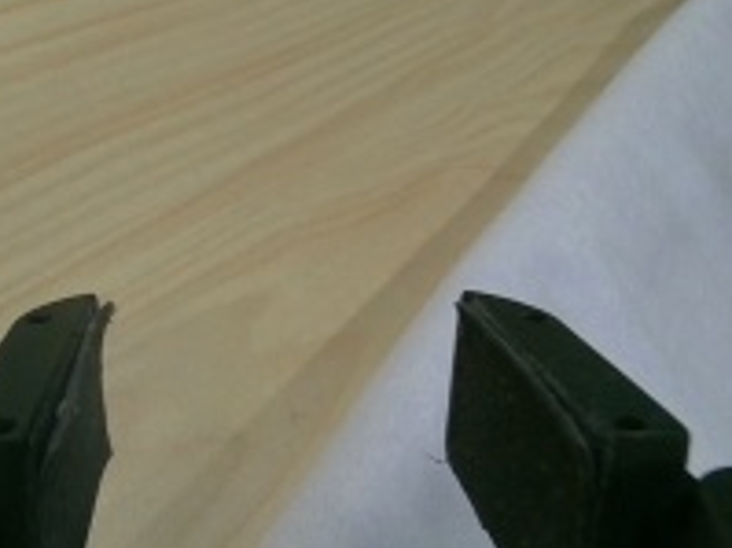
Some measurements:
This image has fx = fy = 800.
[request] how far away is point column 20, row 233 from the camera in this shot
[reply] approx. 17.0 cm
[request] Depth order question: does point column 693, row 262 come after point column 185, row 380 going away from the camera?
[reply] yes
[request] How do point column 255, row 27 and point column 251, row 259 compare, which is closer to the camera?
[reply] point column 251, row 259
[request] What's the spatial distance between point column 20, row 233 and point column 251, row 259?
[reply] approx. 5.5 cm
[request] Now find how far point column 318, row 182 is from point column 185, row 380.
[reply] approx. 7.6 cm
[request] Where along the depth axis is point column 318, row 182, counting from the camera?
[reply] approx. 21.9 cm
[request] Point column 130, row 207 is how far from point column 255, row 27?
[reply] approx. 9.0 cm
